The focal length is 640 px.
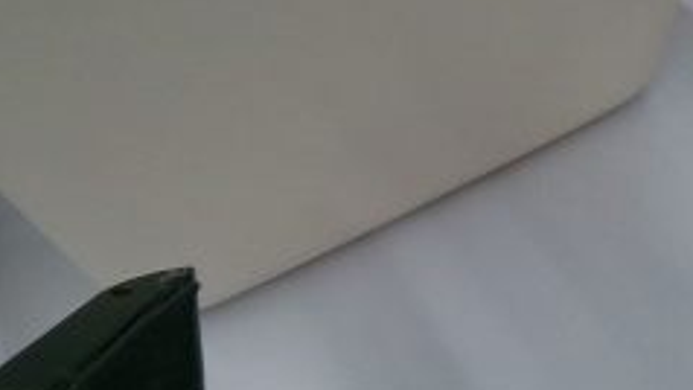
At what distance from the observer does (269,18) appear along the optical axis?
0.522 ft

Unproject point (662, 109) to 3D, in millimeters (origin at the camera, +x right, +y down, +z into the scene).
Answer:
(138, -38, 266)

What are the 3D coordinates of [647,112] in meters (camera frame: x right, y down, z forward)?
(0.132, -0.037, 0.265)

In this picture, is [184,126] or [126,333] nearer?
[126,333]

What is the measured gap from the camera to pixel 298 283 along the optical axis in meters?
0.240

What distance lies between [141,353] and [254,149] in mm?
119

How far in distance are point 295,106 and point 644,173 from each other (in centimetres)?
14.9

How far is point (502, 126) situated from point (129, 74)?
0.130 metres

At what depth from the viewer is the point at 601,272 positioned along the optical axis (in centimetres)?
21.9

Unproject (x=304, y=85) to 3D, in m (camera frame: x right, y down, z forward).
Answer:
(-0.011, -0.029, 0.179)

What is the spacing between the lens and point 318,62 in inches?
6.88

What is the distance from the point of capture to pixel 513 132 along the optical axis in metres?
0.236

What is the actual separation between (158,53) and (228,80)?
0.062 feet

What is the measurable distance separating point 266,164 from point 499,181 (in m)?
0.104

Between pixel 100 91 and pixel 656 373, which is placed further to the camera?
pixel 656 373

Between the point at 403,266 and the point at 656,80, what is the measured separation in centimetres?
15.0

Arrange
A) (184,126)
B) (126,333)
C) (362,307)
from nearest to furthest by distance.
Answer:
(126,333) < (184,126) < (362,307)

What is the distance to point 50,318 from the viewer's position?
24.9cm

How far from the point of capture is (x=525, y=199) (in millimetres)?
246

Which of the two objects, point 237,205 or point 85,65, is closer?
point 85,65

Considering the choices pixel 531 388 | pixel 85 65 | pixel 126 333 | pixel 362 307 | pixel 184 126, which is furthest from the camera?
pixel 362 307

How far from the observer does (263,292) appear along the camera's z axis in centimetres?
24.0

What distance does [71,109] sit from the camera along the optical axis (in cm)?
15.7
